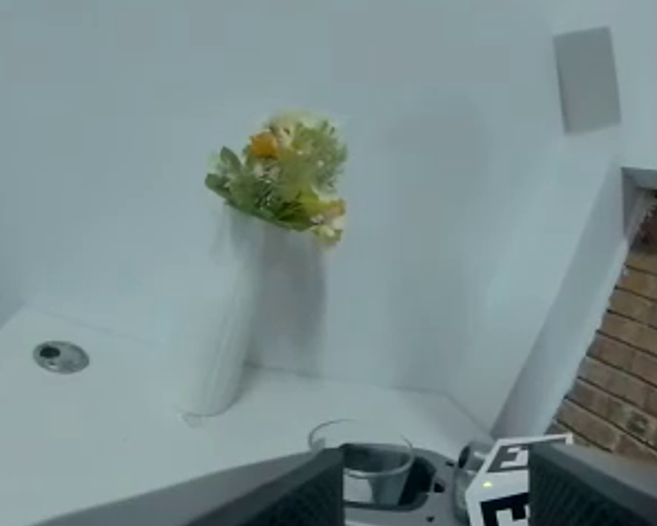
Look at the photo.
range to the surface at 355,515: 18 cm
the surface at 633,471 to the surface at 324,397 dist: 53 cm
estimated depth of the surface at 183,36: 42 cm
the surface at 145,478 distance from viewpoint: 27 cm
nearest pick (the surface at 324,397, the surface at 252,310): the surface at 252,310
